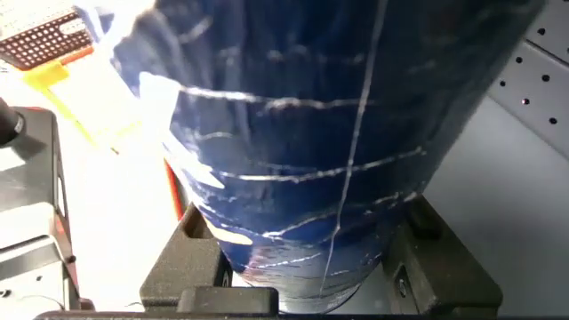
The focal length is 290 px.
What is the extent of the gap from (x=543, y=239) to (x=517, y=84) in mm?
129

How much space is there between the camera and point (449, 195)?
23.3 cm

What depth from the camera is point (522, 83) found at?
9.54 inches

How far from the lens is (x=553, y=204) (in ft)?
0.726

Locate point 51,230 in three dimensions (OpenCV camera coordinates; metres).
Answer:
(-0.293, 0.090, 0.363)

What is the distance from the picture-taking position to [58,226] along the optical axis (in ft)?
1.246

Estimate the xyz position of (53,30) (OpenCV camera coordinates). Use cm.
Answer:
(-40.8, -23.0, 51.3)

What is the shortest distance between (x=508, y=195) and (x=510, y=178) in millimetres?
17

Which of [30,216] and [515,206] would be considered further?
[30,216]

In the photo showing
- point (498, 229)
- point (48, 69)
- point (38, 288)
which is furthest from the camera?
point (48, 69)

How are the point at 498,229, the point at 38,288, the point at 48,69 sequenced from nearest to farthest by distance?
1. the point at 498,229
2. the point at 38,288
3. the point at 48,69

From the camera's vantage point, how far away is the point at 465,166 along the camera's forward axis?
0.246 metres

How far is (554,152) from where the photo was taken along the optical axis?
24.2cm

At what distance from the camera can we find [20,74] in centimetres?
53.5

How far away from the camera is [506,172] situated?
238mm

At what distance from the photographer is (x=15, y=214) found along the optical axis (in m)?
0.368

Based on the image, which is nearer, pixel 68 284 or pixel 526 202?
pixel 526 202

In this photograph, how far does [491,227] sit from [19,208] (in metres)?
0.524

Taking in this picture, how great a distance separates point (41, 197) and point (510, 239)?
1.733 ft

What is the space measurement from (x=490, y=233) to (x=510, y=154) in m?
0.080

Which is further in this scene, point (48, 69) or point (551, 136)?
point (48, 69)

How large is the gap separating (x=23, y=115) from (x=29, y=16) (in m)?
0.177

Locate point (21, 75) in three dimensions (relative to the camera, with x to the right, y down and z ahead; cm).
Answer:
(-48.8, -15.8, 53.7)
